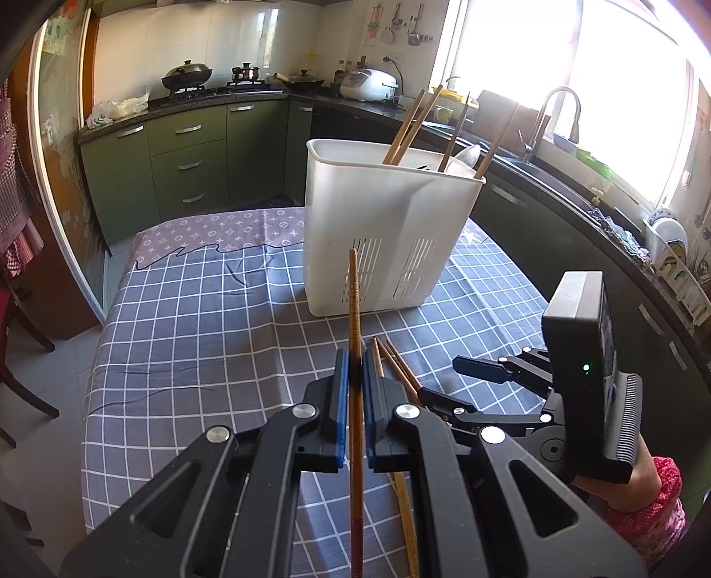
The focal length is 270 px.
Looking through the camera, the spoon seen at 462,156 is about 0.22 m away.
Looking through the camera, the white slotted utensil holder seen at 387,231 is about 0.21 m away.
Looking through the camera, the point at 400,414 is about 0.08 m away.
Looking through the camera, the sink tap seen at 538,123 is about 0.79 m away.
